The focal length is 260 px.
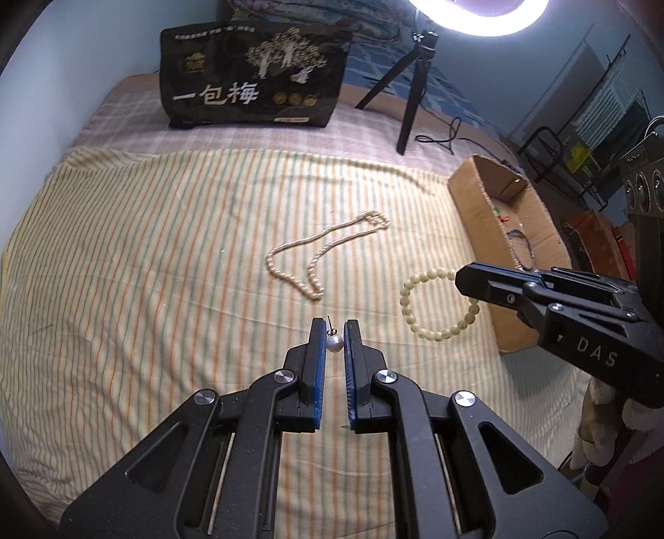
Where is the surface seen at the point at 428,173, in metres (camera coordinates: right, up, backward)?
(0.138, 0.126, -0.333)

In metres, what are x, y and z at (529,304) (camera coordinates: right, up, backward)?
(0.091, -0.020, -0.091)

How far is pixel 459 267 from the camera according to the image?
0.882 feet

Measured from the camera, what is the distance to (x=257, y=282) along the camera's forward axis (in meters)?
0.20

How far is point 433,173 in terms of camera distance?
0.34 metres

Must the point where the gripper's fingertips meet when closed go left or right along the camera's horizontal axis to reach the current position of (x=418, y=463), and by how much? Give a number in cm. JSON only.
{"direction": "right", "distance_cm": 2.0}

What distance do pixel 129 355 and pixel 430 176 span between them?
0.40 m

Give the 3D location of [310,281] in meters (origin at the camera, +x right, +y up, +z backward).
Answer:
(-0.019, -0.017, -0.217)

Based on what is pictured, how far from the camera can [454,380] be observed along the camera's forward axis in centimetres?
20.6

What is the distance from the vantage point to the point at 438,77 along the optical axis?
81.1 cm

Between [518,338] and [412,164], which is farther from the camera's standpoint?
[412,164]

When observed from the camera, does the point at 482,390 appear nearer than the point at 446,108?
Yes

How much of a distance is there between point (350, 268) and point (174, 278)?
155 millimetres

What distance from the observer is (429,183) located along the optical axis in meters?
0.33

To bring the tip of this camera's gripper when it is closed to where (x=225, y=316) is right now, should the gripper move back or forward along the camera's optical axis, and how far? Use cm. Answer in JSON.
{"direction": "forward", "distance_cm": 5.3}

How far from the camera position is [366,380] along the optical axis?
0.08 meters

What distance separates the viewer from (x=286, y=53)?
224 mm

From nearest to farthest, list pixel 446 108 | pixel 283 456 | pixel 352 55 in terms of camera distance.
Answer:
pixel 283 456
pixel 446 108
pixel 352 55

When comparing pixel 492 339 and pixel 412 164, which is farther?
pixel 412 164

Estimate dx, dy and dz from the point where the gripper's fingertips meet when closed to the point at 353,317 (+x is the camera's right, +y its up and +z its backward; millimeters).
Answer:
(18, -12, -81)

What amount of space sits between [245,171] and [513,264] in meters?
0.30

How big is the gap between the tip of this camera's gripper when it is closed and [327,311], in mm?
78

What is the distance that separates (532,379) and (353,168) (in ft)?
1.18

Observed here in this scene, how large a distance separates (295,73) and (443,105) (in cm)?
53.3

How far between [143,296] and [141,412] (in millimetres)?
95

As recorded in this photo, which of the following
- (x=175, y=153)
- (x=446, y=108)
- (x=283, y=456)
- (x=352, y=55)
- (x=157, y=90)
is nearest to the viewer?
(x=283, y=456)

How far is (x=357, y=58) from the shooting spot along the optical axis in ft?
2.04
